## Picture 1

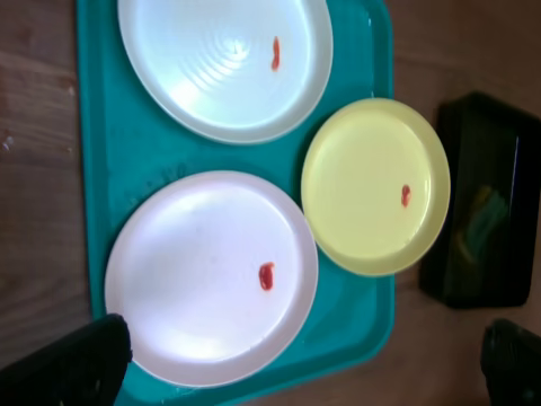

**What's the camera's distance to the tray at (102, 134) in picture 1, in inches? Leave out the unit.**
11.7

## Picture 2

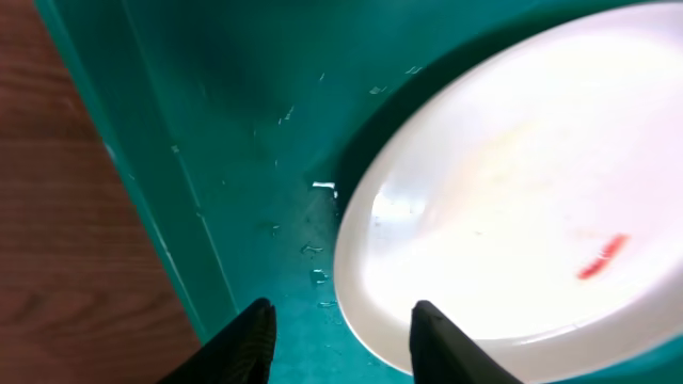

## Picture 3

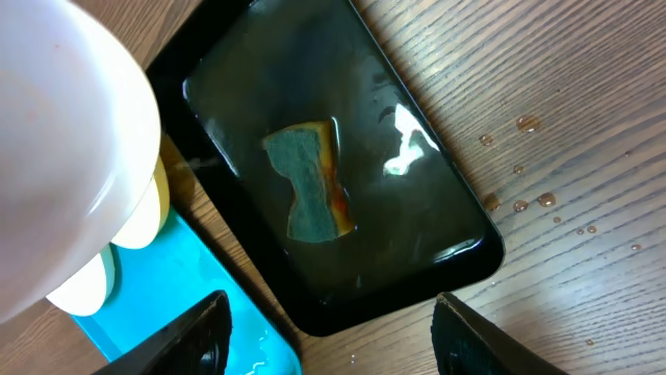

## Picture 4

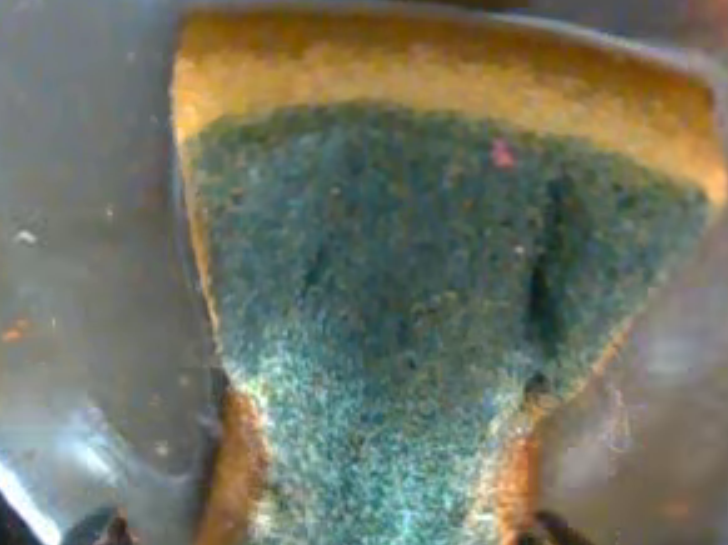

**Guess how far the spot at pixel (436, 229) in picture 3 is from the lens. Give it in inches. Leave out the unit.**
10.3

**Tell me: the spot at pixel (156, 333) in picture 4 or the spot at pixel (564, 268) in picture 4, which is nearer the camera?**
spot at pixel (564, 268) in picture 4

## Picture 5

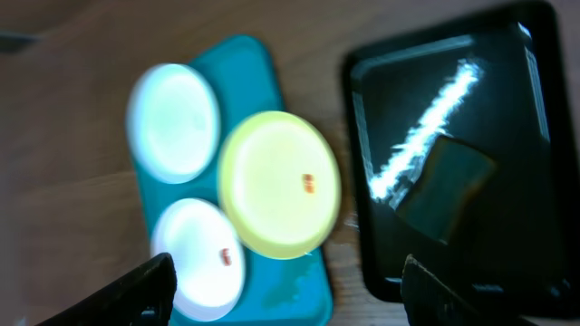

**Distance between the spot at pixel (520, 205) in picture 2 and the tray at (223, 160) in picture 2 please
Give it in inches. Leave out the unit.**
4.5

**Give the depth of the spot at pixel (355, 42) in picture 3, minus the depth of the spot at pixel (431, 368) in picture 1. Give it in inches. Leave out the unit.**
-8.5

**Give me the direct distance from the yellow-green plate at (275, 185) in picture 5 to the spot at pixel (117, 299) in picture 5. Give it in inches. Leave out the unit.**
13.0

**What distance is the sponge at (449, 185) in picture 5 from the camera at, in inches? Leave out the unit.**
12.0

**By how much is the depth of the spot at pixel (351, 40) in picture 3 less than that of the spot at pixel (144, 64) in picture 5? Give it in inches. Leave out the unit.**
12.1

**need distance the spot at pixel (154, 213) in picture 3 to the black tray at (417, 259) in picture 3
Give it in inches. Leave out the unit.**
10.3

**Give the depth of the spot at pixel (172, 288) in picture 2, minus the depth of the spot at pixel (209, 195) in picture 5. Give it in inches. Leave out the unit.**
-11.7

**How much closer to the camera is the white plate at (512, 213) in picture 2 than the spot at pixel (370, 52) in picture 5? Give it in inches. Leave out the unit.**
8.1

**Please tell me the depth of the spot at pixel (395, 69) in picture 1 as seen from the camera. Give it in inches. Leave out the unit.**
16.6

